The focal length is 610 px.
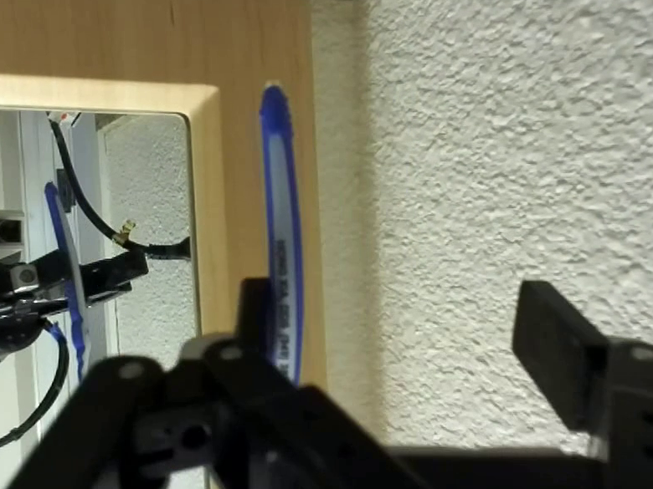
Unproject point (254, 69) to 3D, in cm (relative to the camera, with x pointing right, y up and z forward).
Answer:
(-3.5, 8.4, 29.3)

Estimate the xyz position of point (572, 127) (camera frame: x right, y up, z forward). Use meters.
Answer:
(0.096, 0.046, 0.249)

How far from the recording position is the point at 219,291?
11.26 inches

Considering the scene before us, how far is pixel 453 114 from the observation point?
29.7cm

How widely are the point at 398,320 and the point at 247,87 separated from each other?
14.5 cm

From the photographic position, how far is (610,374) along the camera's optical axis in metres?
0.118

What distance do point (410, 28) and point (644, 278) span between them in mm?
169

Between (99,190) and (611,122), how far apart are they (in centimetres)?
70.7

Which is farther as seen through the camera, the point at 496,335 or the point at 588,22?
the point at 496,335

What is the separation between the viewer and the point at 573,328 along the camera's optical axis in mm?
140

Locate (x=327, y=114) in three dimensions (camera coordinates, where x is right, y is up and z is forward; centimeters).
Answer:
(0.0, 7.3, 34.2)

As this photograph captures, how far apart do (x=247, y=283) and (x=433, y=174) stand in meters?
0.174

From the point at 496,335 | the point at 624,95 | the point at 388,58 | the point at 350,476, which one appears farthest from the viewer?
the point at 388,58

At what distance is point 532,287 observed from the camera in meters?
0.161

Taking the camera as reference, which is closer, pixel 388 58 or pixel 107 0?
pixel 107 0

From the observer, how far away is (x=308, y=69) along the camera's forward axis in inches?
12.16

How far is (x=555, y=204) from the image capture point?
255 mm

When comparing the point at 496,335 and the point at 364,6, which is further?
the point at 364,6

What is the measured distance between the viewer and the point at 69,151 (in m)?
0.602

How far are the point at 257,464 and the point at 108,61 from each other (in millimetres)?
211

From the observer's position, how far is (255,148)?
29.1 centimetres

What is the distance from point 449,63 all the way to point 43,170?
142.5cm

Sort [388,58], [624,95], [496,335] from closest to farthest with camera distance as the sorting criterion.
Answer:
[624,95], [496,335], [388,58]
